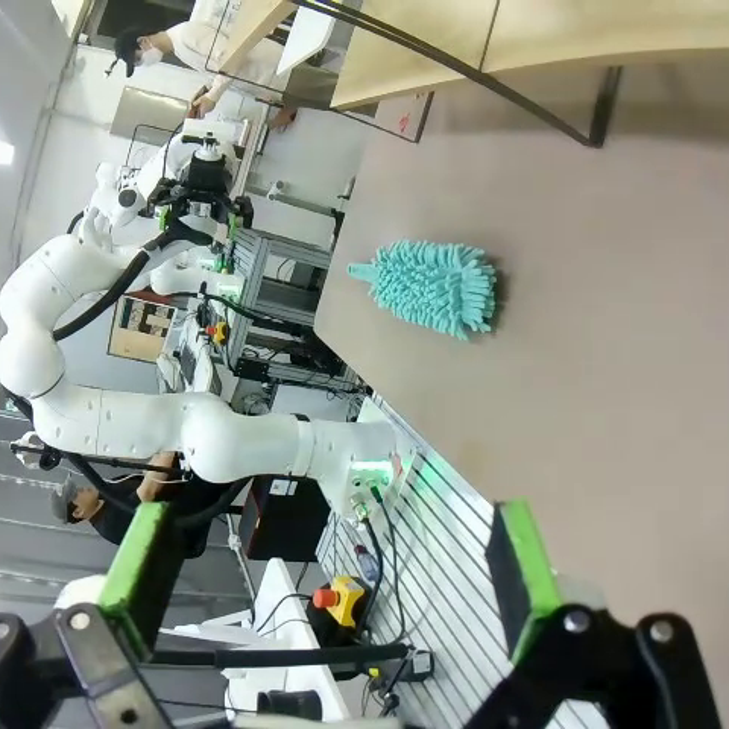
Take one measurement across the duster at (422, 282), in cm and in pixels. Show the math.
Physical span ≈ 10.7 cm
Endpoints: (420, 325), (425, 241)
Apparent span = √((425 - 420)² + (325 - 241)²) = 84 px
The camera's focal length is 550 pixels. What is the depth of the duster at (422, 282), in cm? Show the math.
Distance from the camera = focal length · physical span / apparent span = 550 · 10.7 / 84 = 70.1 cm
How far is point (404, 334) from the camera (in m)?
0.787
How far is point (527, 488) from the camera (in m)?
0.515
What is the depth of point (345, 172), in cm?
310.7
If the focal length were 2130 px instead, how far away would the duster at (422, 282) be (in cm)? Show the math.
Distance from the camera = focal length · physical span / apparent span = 2130 · 10.7 / 84 = 271.3 cm
